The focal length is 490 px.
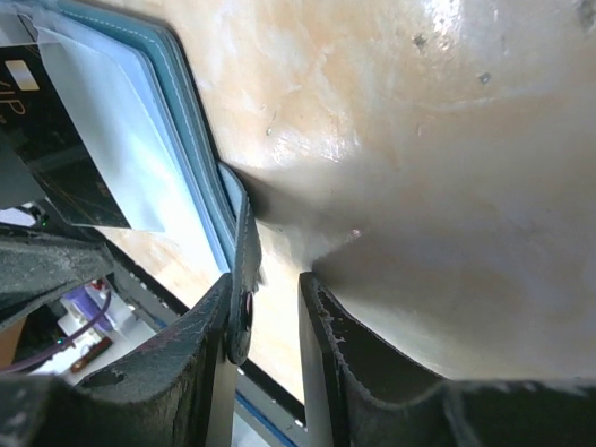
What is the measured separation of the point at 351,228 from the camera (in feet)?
0.377

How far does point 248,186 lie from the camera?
0.465ft

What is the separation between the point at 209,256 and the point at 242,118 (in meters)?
0.099

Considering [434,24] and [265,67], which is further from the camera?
[265,67]

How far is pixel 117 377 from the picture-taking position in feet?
0.238

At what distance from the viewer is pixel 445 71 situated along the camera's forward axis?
0.228 ft

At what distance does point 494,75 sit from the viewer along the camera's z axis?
6.4cm

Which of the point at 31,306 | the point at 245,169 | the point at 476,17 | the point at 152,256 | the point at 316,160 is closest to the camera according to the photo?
the point at 476,17

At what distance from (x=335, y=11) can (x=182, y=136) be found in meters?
0.071

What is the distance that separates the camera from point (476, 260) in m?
0.091

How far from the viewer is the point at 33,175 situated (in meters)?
0.203

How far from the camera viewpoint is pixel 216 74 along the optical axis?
115 millimetres

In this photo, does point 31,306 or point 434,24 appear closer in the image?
point 434,24

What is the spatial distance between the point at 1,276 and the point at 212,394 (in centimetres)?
10.5

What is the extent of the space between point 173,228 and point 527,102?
0.495 feet

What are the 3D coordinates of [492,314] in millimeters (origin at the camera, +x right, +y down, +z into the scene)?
(38, 18, 97)

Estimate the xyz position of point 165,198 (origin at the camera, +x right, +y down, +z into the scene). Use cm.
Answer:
(-4.7, -0.9, 17.4)

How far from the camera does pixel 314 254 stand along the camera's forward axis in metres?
0.138

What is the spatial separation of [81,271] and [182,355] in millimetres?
100

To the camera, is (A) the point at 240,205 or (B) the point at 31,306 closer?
(A) the point at 240,205

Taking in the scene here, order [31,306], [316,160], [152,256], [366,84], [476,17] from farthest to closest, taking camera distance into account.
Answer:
[152,256]
[31,306]
[316,160]
[366,84]
[476,17]

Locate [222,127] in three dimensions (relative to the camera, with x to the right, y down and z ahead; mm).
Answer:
(-20, -26, 130)
